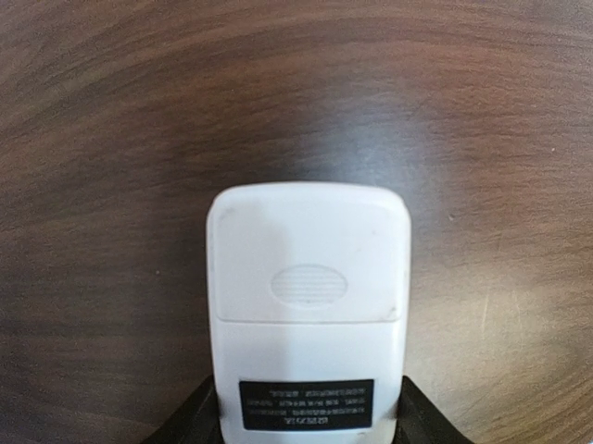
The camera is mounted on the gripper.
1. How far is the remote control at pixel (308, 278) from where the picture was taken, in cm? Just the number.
7.5
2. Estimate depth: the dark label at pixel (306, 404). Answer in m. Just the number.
0.075
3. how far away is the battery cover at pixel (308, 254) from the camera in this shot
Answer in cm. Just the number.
7.5
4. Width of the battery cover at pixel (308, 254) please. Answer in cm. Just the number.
3.4
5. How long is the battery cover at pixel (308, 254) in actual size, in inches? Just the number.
2.0
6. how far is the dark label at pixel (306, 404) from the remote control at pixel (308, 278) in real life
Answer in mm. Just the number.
35
